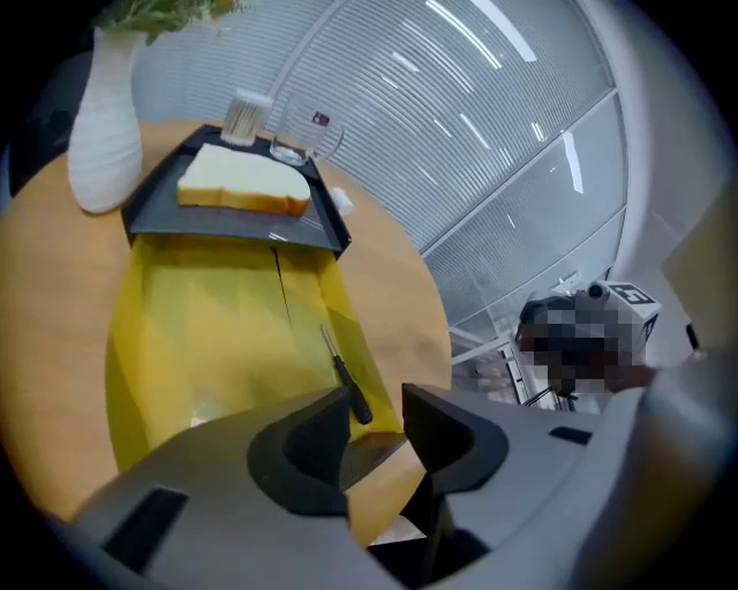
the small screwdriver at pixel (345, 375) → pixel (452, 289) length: 138.6 cm
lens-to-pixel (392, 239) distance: 48.4 cm
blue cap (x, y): blue cap not visible
